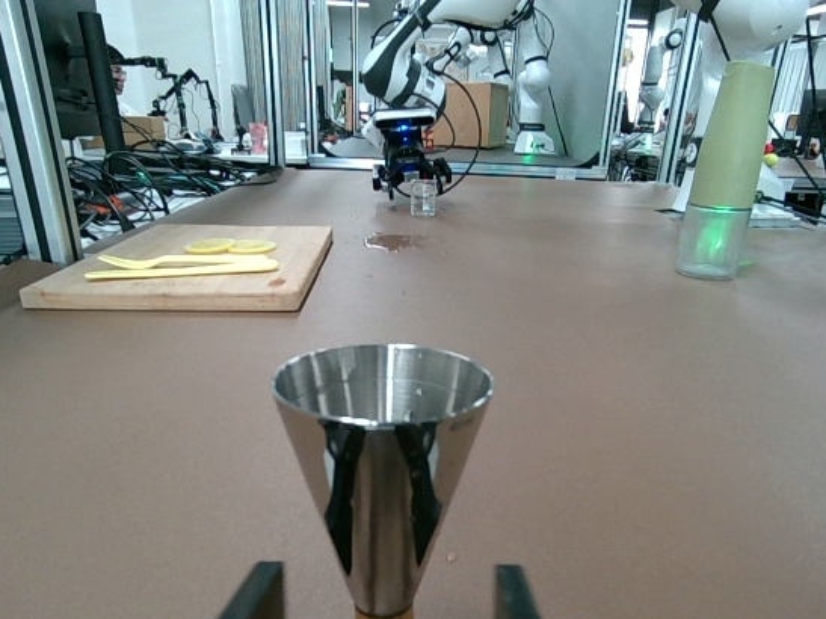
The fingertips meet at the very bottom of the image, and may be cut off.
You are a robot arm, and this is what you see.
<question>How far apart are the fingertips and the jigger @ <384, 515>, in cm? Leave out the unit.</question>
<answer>5.7</answer>
